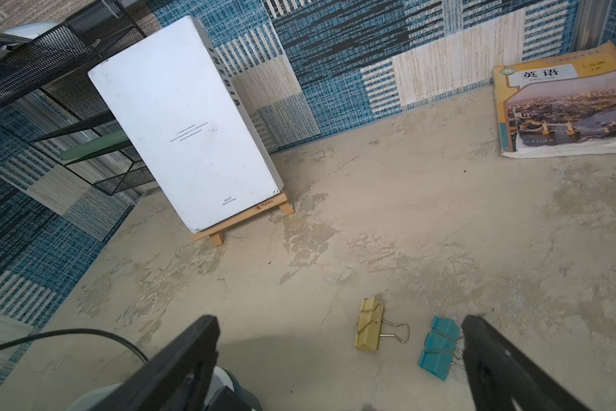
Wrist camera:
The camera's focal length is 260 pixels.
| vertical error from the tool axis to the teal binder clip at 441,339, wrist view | down: 16.5 centimetres |
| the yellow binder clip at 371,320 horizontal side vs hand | right |
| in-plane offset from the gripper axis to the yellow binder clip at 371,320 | right: 3.5 centimetres, down: 17.7 centimetres |
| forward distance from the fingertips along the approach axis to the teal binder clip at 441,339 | 11.1 centimetres |
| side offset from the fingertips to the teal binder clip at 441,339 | right: 10.5 centimetres |
